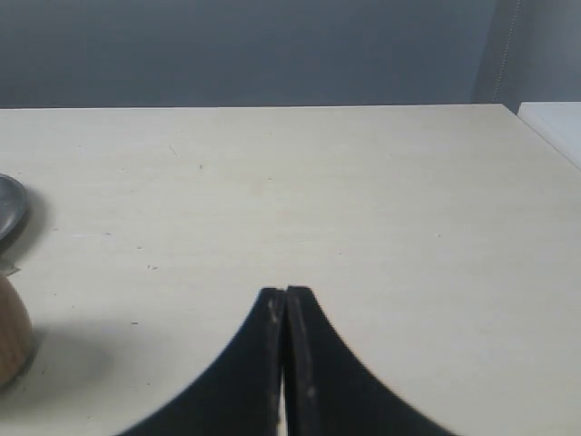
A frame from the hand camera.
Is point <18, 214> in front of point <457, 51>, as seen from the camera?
yes
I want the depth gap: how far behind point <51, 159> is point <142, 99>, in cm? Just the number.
38.8
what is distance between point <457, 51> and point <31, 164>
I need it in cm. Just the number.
77.3
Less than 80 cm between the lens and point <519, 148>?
yes
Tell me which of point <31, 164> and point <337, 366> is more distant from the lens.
point <31, 164>
